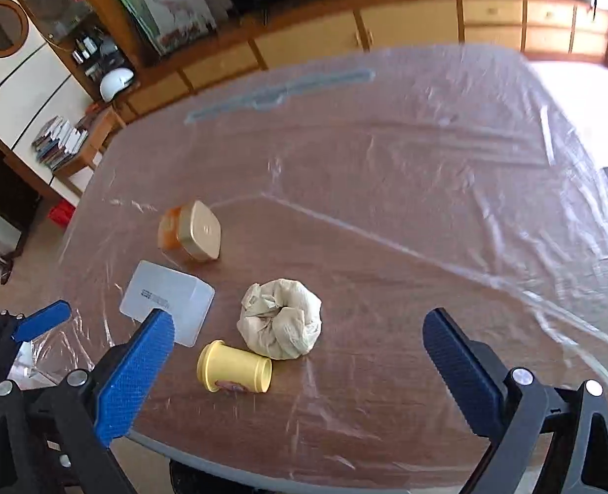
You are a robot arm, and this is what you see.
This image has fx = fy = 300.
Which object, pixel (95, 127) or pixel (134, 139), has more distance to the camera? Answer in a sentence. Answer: Comparing pixel (95, 127) with pixel (134, 139), the object at greater depth is pixel (95, 127).
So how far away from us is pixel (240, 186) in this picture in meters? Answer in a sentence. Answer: The depth of pixel (240, 186) is 0.29 meters.
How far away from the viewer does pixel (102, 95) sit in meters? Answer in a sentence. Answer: The estimated depth of pixel (102, 95) from the camera is 1.52 meters.
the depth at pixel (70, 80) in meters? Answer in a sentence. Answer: In this image, the depth of pixel (70, 80) is roughly 1.46 meters.
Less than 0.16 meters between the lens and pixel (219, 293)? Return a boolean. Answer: False
